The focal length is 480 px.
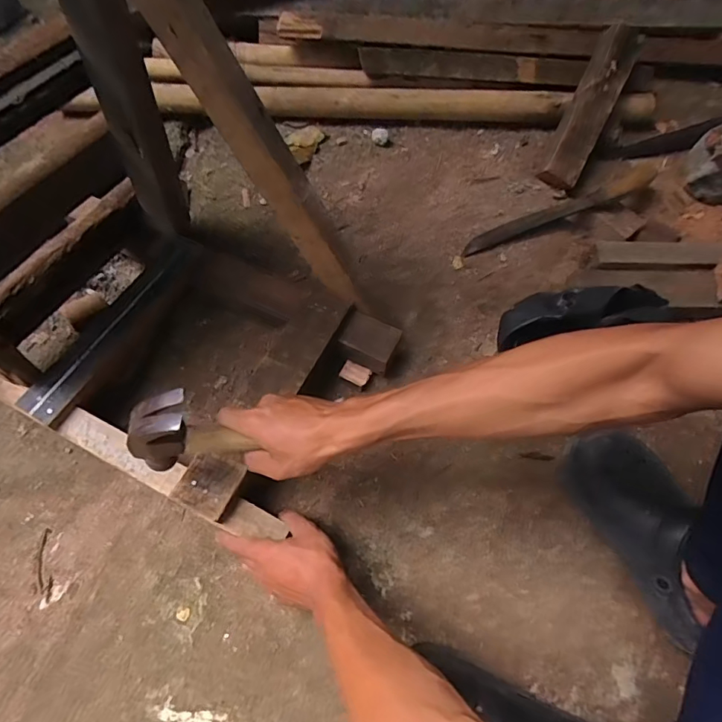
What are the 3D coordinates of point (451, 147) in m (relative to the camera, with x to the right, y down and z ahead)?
(0.163, -0.385, 0.887)

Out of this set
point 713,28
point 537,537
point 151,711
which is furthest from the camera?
point 713,28

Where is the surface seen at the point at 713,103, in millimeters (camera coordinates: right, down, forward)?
(763, -556, 1073)

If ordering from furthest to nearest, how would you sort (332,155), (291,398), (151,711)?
1. (332,155)
2. (151,711)
3. (291,398)

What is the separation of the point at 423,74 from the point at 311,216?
1.622 ft

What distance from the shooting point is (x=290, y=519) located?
540mm

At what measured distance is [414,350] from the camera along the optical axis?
716 mm

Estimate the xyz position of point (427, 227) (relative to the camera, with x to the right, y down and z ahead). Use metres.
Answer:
(0.110, -0.221, 0.808)

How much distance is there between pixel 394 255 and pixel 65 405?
0.505 metres

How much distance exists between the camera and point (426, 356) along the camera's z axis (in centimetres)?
70.1

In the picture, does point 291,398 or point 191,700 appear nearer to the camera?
point 291,398

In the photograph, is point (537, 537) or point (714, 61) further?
point (714, 61)

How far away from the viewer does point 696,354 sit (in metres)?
0.309

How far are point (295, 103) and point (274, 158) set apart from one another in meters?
0.423

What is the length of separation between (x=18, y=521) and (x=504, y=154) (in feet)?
3.074

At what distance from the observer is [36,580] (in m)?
0.555

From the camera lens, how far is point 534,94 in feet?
2.952

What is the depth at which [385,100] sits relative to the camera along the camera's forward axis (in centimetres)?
86.3

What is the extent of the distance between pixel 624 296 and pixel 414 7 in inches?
26.22

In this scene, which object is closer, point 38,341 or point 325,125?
point 38,341

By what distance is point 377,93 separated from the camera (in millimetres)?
860

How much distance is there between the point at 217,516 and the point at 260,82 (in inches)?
29.55

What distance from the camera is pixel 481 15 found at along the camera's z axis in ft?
3.017
